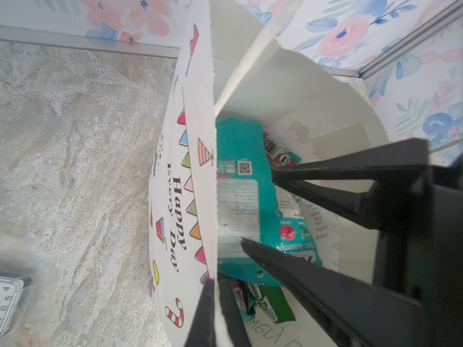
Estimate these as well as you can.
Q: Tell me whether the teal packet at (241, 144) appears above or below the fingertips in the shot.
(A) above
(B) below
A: A
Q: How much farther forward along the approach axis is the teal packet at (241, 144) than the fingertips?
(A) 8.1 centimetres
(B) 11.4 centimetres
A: B
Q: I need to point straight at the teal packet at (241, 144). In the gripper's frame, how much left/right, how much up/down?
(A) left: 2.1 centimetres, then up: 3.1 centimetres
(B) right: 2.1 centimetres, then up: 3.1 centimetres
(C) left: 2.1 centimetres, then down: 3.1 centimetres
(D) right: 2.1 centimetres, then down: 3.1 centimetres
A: B
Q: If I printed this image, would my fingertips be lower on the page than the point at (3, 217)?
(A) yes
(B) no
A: A
